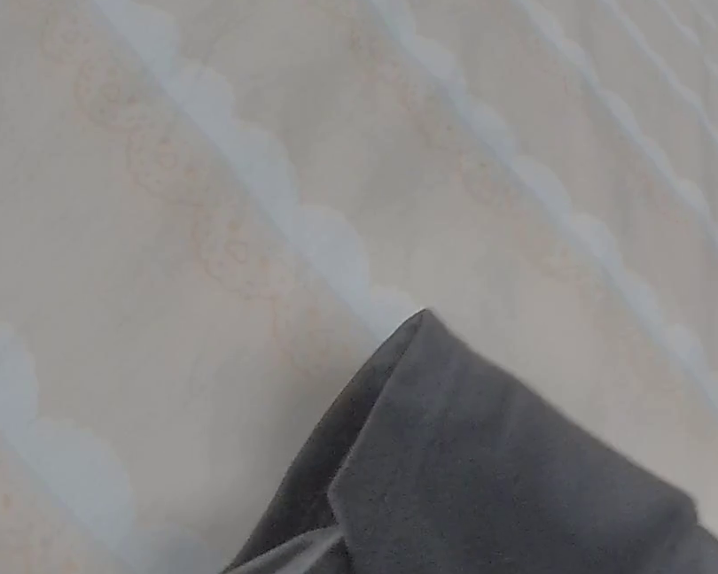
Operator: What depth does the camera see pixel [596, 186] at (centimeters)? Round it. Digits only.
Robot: 16
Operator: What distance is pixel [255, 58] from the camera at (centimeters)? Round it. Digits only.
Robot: 14
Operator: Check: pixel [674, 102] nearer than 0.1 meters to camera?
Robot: No.
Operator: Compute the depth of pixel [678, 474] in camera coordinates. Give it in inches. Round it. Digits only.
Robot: 5
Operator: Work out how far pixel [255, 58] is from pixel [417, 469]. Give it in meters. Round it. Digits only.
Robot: 0.12
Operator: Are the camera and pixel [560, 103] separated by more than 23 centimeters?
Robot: No.
